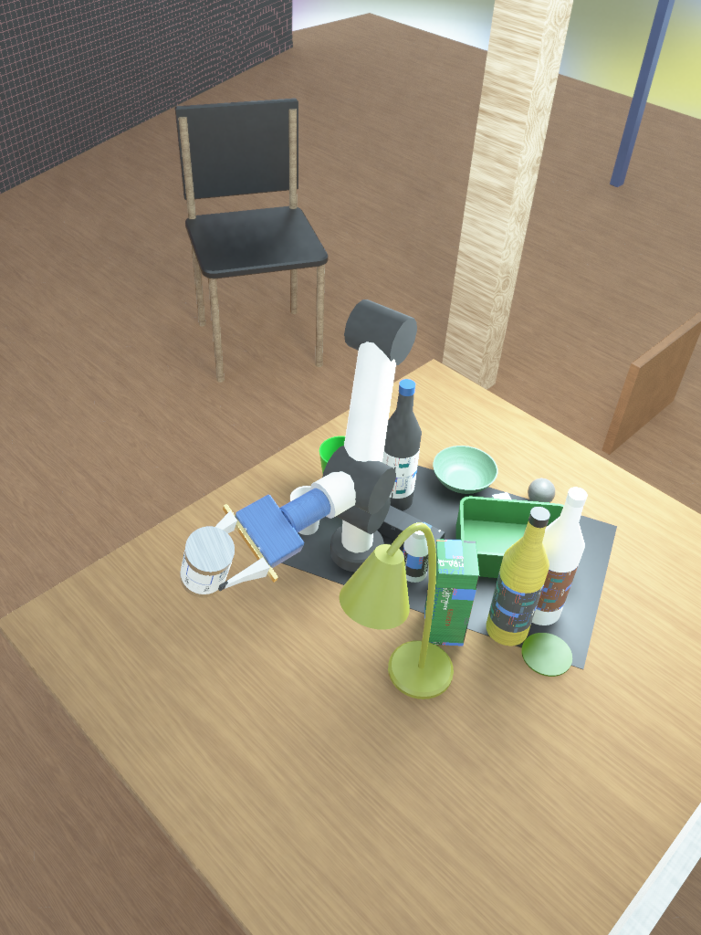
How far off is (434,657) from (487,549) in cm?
29.3

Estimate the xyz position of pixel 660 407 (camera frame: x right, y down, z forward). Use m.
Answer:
(1.127, -0.217, 2.977)

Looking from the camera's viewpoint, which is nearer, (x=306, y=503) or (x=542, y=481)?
(x=306, y=503)

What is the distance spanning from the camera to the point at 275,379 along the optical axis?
3058 mm

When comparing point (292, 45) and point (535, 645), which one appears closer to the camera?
point (535, 645)

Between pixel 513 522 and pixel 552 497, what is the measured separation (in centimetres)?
10.0

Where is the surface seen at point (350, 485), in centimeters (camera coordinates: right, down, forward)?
(-0.1, 2.6, 120.5)

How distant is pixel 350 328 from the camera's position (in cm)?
125.5

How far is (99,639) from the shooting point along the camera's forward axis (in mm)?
1430

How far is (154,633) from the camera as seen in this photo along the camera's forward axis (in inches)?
56.89

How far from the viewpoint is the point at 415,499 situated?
1.711 metres

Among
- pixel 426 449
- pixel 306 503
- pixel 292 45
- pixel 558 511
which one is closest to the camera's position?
pixel 306 503

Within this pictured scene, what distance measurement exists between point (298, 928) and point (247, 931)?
0.068 m

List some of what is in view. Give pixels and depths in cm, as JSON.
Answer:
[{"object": "ball", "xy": [541, 490], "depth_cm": 167.6}, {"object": "coaster", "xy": [547, 654], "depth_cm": 144.1}]

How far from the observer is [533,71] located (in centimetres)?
225.1

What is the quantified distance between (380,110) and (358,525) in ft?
14.125

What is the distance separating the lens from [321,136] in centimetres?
476.4

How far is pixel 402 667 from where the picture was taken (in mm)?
1393
